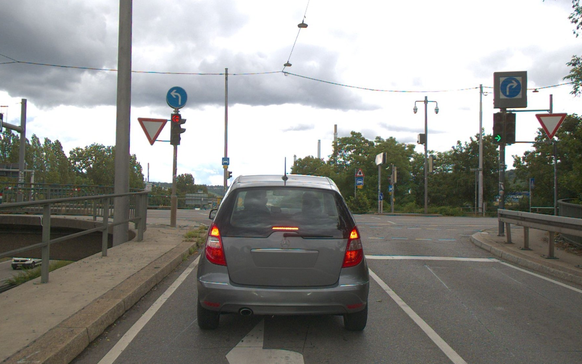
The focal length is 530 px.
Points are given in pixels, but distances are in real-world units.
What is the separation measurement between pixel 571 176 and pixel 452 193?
35.7m

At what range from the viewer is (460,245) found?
1393 cm

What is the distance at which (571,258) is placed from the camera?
10.5 meters

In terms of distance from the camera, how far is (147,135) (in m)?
15.0

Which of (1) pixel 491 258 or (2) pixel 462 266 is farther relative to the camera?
(1) pixel 491 258

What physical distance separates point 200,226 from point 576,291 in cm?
1051

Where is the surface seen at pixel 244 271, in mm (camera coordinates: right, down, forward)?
(-442, 809, 5046)

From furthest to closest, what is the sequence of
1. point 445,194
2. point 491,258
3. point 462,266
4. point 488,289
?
point 445,194 > point 491,258 > point 462,266 > point 488,289

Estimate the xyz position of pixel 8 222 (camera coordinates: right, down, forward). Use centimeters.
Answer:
(-875, 118, 1641)

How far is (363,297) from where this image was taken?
16.7 ft

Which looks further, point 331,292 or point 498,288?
point 498,288

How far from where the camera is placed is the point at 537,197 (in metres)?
45.3

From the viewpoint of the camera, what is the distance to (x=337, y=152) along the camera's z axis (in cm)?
7428

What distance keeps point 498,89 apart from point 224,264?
12811mm

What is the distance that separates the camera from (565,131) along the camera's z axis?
51.7 feet

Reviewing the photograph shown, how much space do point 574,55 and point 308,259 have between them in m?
18.5

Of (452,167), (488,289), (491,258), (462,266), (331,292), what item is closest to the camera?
(331,292)

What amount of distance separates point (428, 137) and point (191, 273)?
23.5 m

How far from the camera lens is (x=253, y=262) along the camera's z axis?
5015 mm

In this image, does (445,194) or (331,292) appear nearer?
(331,292)

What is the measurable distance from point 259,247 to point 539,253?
831cm

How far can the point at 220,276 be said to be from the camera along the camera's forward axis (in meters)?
5.06

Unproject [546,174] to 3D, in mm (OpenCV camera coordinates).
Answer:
(21219, -582, 44060)
